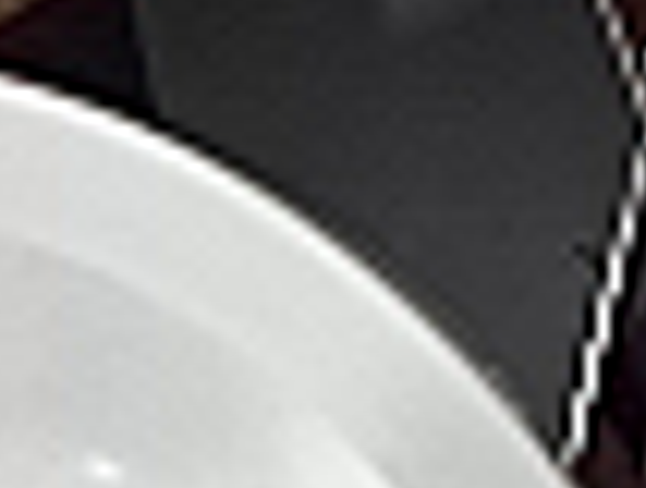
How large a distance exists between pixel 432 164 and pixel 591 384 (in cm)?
12.5

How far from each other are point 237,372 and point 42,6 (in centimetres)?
55.2

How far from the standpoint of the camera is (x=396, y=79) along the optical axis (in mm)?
512

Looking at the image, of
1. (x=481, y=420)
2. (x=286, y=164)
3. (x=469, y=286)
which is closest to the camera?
(x=481, y=420)

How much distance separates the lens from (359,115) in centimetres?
51.6

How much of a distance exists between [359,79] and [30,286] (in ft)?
1.239

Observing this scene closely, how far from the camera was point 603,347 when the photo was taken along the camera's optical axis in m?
0.438

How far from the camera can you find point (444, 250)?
0.482 m

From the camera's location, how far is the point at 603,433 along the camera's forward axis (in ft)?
1.434

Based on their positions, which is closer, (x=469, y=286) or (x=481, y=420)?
(x=481, y=420)

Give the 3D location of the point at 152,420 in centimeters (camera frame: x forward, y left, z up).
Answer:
(16.3, 2.5, -2.6)

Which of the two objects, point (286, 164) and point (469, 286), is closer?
point (469, 286)

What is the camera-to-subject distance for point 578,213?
0.457 metres

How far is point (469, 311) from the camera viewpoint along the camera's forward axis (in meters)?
0.468

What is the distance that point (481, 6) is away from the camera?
0.499 m

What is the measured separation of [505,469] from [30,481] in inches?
3.06

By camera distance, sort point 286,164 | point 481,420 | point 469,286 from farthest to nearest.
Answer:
point 286,164 → point 469,286 → point 481,420

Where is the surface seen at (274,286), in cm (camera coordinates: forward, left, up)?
(14.2, 0.6, -0.6)

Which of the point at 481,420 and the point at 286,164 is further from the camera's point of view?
the point at 286,164

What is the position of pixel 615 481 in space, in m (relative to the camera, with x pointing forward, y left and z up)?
(0.443, -0.121, -0.099)

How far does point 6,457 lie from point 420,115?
35.7 centimetres

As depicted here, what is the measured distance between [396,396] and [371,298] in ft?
0.042

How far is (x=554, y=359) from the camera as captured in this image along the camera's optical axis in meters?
0.442
